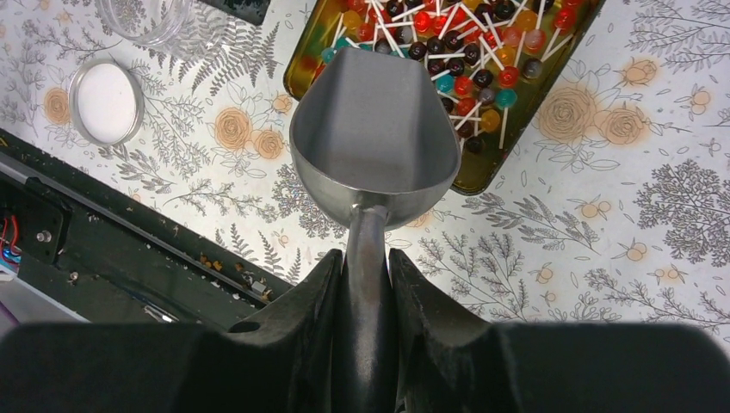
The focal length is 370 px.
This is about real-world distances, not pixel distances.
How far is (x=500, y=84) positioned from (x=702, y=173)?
0.161m

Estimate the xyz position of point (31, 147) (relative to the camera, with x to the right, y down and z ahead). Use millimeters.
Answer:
(-386, -73, 422)

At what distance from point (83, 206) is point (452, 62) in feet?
1.377

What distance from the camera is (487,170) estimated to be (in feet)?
0.973

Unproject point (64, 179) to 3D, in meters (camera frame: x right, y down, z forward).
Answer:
(-0.345, -0.036, 0.418)

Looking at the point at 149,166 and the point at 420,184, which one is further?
the point at 149,166

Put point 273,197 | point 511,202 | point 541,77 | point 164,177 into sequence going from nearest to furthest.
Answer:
point 541,77 < point 511,202 < point 273,197 < point 164,177

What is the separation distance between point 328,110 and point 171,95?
23.8 centimetres

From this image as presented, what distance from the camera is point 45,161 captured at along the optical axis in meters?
0.421

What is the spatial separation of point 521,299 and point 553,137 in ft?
0.445

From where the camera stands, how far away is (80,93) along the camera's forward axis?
0.388 m

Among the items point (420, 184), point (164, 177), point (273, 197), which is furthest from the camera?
point (164, 177)

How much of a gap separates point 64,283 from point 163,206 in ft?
0.555

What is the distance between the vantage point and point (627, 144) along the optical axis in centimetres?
27.9

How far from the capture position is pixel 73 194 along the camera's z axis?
418 millimetres

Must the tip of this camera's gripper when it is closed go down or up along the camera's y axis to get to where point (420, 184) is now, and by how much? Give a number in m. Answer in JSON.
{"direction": "up", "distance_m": 0.031}

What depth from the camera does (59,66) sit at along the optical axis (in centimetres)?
39.5

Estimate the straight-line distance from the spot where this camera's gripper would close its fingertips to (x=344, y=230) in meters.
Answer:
0.193

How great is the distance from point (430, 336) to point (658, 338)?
33mm

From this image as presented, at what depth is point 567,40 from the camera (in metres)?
0.271

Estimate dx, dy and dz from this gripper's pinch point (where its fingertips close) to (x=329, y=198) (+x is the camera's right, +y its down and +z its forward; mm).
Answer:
(-15, -23, 5)

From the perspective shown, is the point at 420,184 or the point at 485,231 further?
the point at 485,231

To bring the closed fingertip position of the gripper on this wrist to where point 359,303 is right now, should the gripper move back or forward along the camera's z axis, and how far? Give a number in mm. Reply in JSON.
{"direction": "back", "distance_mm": 40}

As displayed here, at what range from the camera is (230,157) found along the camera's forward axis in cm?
36.0

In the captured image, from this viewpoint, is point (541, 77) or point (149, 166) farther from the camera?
point (149, 166)

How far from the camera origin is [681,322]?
11.31 inches

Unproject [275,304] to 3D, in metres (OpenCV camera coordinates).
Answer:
(-0.022, 0.022, 0.089)
